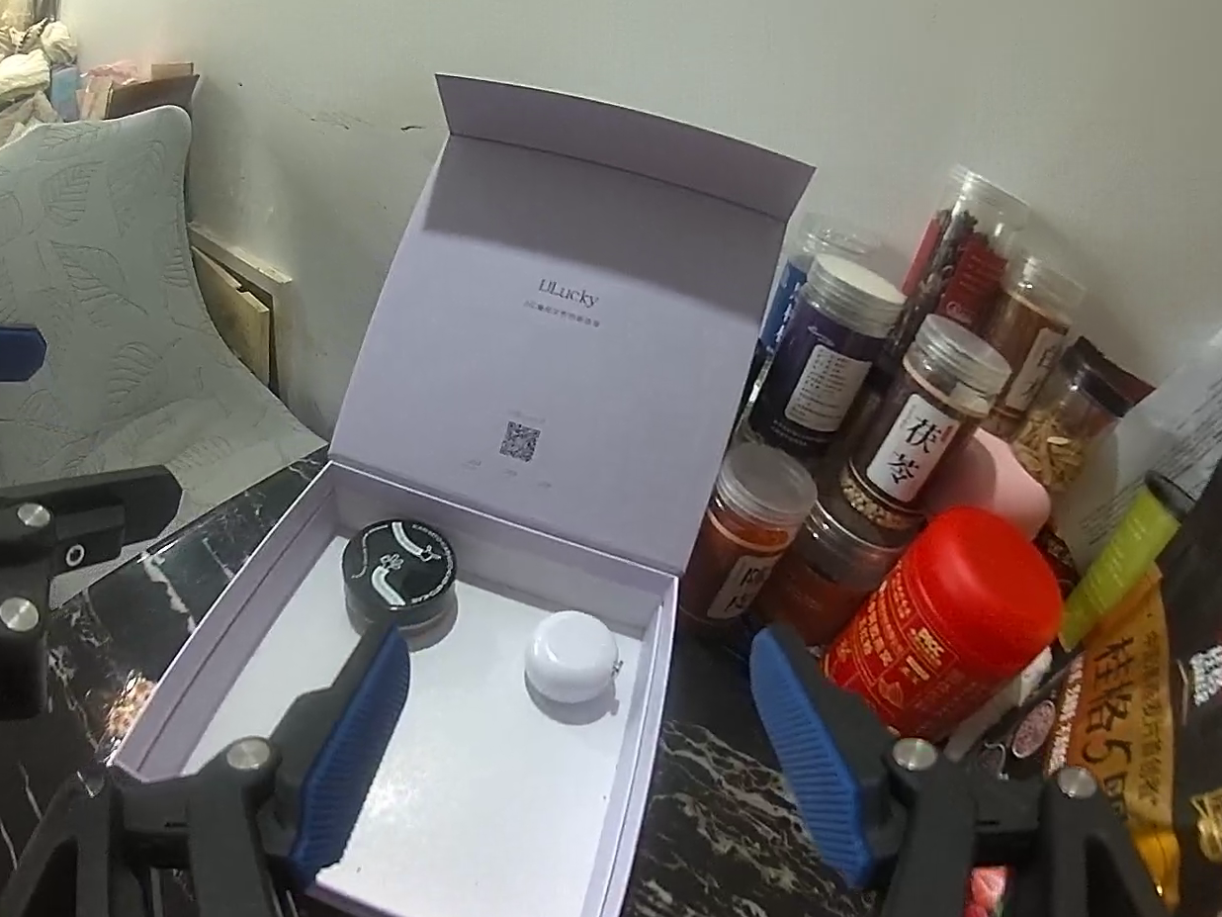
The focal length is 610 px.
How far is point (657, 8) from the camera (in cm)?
37.1
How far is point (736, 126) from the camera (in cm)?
38.7
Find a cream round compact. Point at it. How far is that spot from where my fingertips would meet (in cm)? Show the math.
Where the fingertips would meet: at (584, 638), depth ≈ 12.9 cm
Cream round compact: at (570, 663), depth ≈ 30.5 cm
Forward = object depth - fingertip depth = 30.5 - 12.9 = 17.6 cm
Right of the fingertips ≈ -0.6 cm
Down from the fingertips ≈ 6.3 cm
Straight-line distance = √(forward² + right² + down²) = √(17.6² + (-0.6)² + 6.3²) = 18.7 cm
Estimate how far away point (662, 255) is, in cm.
33.6
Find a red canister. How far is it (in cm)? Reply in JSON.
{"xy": [966, 609], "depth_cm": 24.7}
